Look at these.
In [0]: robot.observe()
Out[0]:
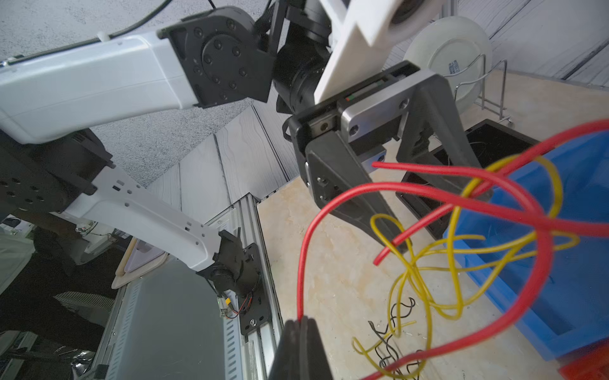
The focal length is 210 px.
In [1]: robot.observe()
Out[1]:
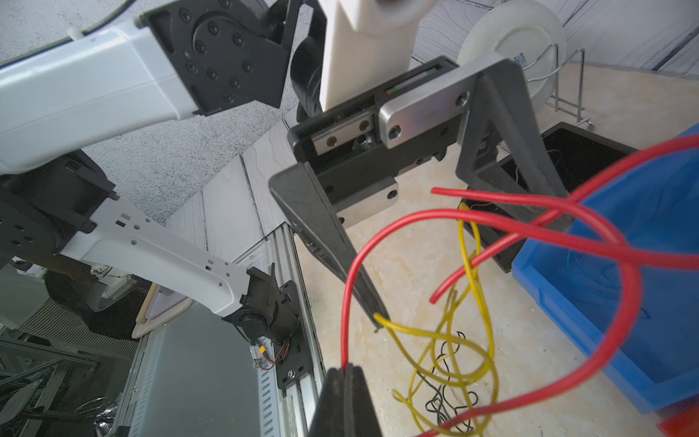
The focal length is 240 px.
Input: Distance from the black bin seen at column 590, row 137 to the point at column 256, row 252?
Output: 27.0 inches
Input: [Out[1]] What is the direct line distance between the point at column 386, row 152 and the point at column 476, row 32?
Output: 15.0 inches
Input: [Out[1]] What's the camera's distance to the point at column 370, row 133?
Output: 5.3 inches
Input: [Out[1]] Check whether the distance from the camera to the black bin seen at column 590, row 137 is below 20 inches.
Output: yes
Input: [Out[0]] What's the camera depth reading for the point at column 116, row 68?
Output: 6.8 inches
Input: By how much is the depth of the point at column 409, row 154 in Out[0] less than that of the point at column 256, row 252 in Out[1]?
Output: 19.8 inches
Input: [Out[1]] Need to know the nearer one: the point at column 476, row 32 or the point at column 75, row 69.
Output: the point at column 75, row 69
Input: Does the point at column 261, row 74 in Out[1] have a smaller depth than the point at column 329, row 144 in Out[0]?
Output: no
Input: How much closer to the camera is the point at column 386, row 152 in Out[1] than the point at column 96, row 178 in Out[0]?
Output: 4.5 inches
